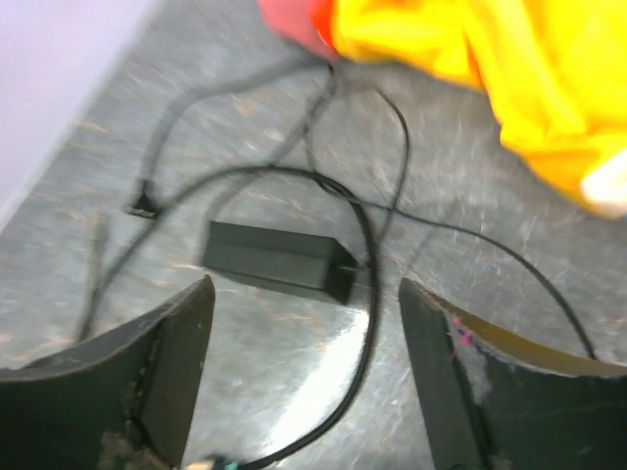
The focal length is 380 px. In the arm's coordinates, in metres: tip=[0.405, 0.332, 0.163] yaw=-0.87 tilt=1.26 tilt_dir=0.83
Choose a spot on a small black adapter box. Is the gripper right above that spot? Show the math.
Small black adapter box: at (301, 264)
Going straight down, the gripper lands at: (385, 332)
Gap right in the image ≈ -0.040 m
Gap up in the image ≈ 0.040 m
Image right, in the arm's axes = (cos(yaw), sin(yaw)) = (cos(-0.87), sin(-0.87)) = (0.645, -0.764)
Image up, in the arm's axes = (-sin(yaw), cos(yaw)) = (0.764, 0.645)
Move = gap right × image right + gap up × image up = -0.040 × (0.645, -0.764) + 0.040 × (0.764, 0.645) = (0.005, 0.056) m
Target = tip + move = (0.405, 0.332) + (0.005, 0.056) = (0.410, 0.388) m
Length of the move = √(0.005² + 0.056²) = 0.056 m
Lined up (within 0.02 m)? 0.056 ≥ 0.02, so no
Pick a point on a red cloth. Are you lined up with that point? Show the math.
Red cloth: at (288, 17)
Going straight down, the gripper lands at: (385, 332)
Gap right in the image ≈ -0.050 m
Gap up in the image ≈ 0.268 m
Image right, in the arm's axes = (cos(yaw), sin(yaw)) = (cos(-0.87), sin(-0.87)) = (0.645, -0.764)
Image up, in the arm's axes = (-sin(yaw), cos(yaw)) = (0.764, 0.645)
Move = gap right × image right + gap up × image up = -0.050 × (0.645, -0.764) + 0.268 × (0.764, 0.645) = (0.173, 0.211) m
Target = tip + move = (0.405, 0.332) + (0.173, 0.211) = (0.578, 0.543) m
Length of the move = √(0.173² + 0.211²) = 0.273 m
Lined up (within 0.02 m)? 0.273 ≥ 0.02, so no
